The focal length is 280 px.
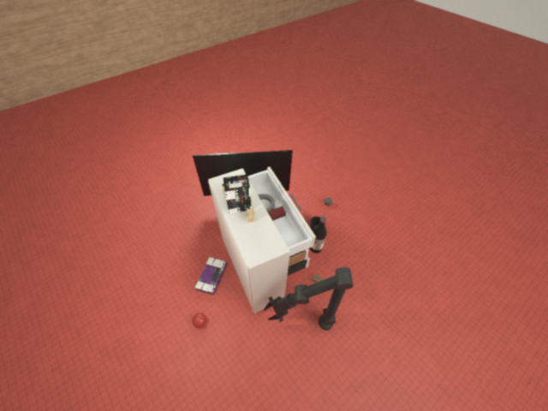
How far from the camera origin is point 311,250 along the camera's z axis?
167.1 centimetres

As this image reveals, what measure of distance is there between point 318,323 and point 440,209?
45.23 inches

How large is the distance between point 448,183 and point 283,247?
1560 millimetres

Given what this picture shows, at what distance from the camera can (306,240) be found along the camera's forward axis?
1.16 m

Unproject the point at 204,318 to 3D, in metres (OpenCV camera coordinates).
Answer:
(-0.340, 0.549, 1.381)

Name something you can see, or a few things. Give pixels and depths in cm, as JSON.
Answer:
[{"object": "bottle", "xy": [320, 235], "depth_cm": 151.8}, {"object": "box", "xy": [237, 193], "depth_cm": 110.1}]

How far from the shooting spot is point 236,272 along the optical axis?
1.59 meters

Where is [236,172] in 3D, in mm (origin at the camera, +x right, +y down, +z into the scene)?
(-176, -156, 1341)

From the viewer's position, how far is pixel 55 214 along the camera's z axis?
1.81 m

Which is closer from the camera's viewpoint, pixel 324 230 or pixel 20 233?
pixel 324 230

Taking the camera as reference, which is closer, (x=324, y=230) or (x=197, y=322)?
(x=197, y=322)

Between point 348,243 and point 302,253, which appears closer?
point 302,253

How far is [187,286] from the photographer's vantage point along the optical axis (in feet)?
5.03

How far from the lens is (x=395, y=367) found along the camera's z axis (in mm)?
1309

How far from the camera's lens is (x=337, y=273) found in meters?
0.99

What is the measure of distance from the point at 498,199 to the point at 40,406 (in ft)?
9.13

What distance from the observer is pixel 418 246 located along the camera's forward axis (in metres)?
1.71

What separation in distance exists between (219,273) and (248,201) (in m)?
0.58
